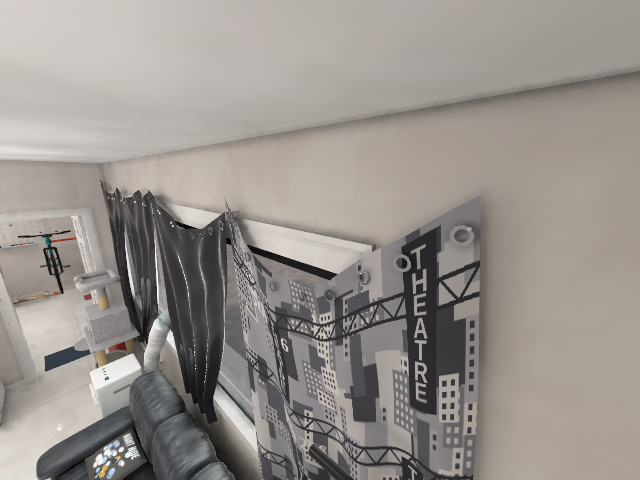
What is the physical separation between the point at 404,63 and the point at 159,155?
190.6cm

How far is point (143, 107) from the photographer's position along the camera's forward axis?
1.847 feet

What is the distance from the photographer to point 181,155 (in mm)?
1475

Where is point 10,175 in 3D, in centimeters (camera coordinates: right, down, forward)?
(-337.0, -70.2, 263.5)

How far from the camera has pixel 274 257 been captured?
1139 mm

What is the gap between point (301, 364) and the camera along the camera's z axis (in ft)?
3.112

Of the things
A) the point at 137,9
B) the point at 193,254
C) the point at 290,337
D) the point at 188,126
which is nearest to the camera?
the point at 137,9

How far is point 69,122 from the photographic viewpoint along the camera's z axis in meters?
0.729

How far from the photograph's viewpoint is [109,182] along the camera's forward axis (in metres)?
3.078

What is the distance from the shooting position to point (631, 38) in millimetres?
273

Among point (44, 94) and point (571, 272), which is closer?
point (571, 272)

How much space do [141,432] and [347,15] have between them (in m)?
2.709

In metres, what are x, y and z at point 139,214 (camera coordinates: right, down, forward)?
(-1.613, -0.228, 2.162)

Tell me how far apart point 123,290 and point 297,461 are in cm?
358.1

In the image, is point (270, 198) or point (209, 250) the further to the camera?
point (209, 250)

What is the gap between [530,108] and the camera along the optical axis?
437 millimetres

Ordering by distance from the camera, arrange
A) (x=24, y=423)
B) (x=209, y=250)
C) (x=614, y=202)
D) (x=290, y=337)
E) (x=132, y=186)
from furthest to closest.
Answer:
(x=24, y=423)
(x=132, y=186)
(x=209, y=250)
(x=290, y=337)
(x=614, y=202)

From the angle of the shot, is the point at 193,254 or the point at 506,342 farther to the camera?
the point at 193,254

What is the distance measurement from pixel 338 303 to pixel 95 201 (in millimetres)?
3922

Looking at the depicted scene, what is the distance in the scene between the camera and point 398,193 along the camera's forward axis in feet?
2.059

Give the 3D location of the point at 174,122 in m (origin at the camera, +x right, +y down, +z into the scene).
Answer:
(-0.432, -0.349, 0.719)

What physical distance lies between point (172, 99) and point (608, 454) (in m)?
1.097

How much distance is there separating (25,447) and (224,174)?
3.470m
